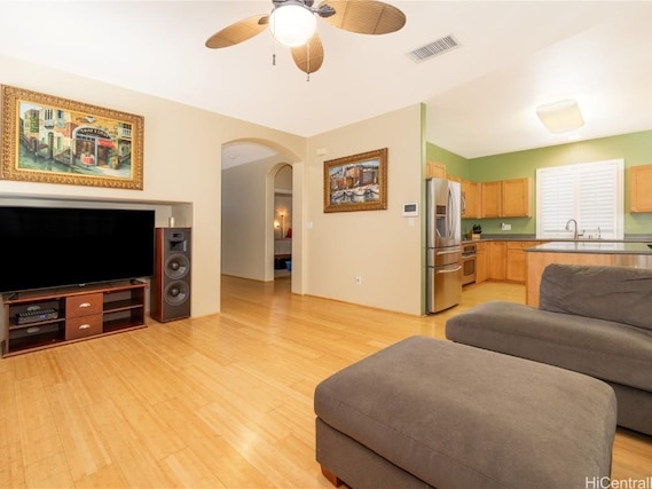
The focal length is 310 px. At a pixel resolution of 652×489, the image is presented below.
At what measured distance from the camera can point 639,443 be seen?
5.49 ft

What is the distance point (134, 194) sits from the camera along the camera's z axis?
11.2ft

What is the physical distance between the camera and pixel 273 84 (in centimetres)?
338

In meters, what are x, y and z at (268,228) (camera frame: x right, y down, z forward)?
(-1.28, -0.35, 6.69)

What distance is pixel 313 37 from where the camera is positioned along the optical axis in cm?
214

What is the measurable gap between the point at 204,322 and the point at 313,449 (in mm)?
2581

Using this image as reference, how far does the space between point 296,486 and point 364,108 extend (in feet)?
13.5

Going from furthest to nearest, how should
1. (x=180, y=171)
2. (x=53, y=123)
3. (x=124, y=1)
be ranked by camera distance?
(x=180, y=171), (x=53, y=123), (x=124, y=1)

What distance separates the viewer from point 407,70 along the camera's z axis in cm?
315

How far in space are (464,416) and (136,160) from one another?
12.6ft

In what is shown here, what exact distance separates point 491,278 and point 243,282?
557 cm

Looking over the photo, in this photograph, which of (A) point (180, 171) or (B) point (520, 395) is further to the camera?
(A) point (180, 171)

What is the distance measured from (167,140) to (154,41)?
1262mm

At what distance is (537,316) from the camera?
86.3 inches

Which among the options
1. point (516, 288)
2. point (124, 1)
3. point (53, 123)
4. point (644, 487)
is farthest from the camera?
point (516, 288)

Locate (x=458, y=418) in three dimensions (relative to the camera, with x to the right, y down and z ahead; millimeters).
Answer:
(438, 577, 1035)

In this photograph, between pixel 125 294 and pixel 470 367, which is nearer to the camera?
pixel 470 367

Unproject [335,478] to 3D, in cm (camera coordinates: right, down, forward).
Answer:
(4, 104, 137)

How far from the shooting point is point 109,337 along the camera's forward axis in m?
3.14

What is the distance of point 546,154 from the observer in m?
6.47

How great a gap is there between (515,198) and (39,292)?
804cm

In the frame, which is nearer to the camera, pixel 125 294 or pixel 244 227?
pixel 125 294

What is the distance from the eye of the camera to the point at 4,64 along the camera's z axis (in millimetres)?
2641
